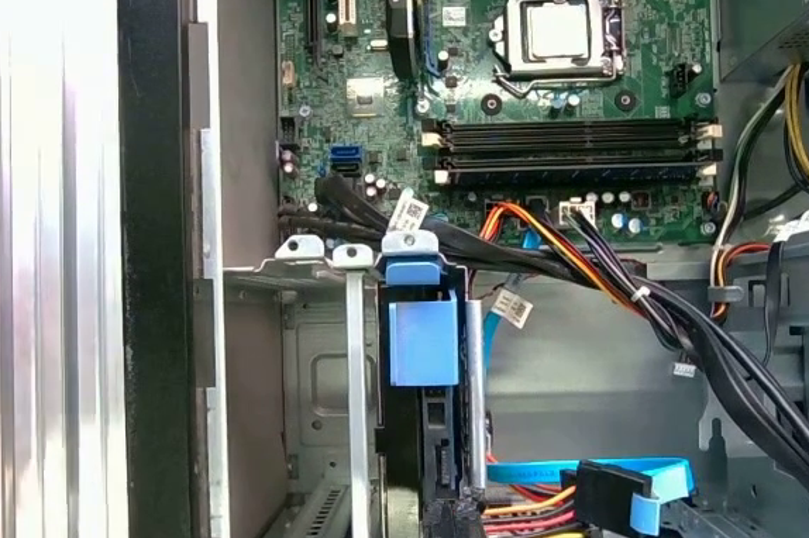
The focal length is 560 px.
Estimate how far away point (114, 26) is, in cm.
15.9
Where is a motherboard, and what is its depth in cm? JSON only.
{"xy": [548, 89], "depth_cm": 31.3}
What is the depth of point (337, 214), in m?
0.28
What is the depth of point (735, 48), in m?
0.31
